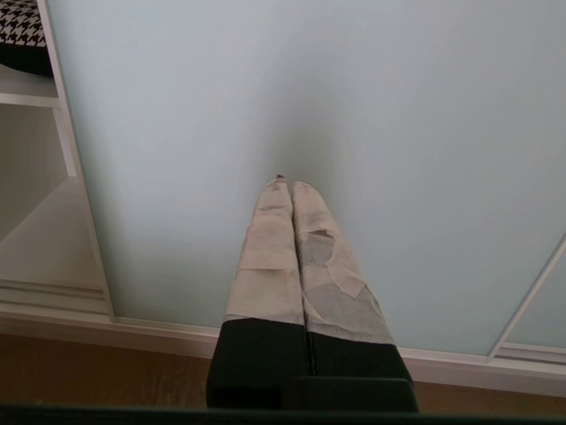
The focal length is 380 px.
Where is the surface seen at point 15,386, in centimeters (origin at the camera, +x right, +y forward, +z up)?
(-56.3, 75.1, -36.6)

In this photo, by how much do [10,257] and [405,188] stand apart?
957 millimetres

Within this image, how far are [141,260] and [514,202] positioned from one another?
66.6 cm

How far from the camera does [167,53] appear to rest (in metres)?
0.513

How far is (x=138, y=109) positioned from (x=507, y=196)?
0.594 meters

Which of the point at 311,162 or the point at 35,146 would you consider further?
the point at 35,146

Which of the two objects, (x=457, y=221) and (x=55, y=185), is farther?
(x=55, y=185)

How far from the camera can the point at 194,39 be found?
1.653ft

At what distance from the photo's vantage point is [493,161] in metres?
0.600

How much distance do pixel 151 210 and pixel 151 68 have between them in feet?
0.806

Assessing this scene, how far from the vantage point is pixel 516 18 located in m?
0.489

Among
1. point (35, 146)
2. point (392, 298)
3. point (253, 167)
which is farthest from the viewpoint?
point (35, 146)

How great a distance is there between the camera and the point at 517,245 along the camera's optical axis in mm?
694

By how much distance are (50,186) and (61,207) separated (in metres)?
0.102

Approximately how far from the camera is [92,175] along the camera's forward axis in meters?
0.620

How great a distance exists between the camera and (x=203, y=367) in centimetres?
83.5

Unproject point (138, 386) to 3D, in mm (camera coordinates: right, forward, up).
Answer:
(-308, 782, -369)

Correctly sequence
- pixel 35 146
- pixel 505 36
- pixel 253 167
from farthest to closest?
pixel 35 146
pixel 253 167
pixel 505 36

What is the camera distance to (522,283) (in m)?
0.748

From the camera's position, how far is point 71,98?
54.7cm

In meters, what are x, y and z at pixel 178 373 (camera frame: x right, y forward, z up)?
(-0.229, 0.815, -0.353)

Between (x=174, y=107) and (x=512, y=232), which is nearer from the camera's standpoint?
(x=174, y=107)

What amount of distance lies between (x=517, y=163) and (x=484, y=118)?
100 millimetres
